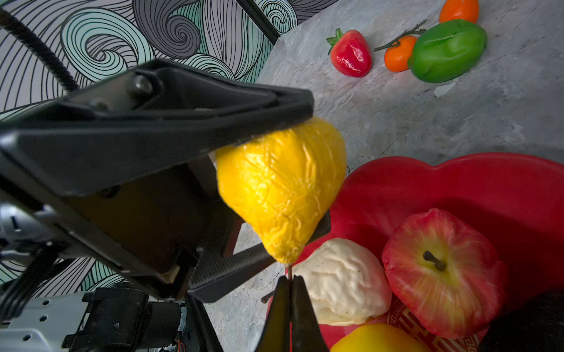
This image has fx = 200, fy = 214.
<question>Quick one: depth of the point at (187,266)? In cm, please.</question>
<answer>11.4 cm.</answer>
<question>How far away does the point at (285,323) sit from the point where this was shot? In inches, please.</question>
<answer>2.6 in.</answer>
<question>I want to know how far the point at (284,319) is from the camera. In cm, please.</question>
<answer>6.7 cm.</answer>
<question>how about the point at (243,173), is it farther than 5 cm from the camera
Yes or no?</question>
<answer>Yes.</answer>
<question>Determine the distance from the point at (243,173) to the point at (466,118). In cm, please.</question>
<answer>23.4 cm.</answer>
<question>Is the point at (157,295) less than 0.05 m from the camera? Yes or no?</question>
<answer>No.</answer>
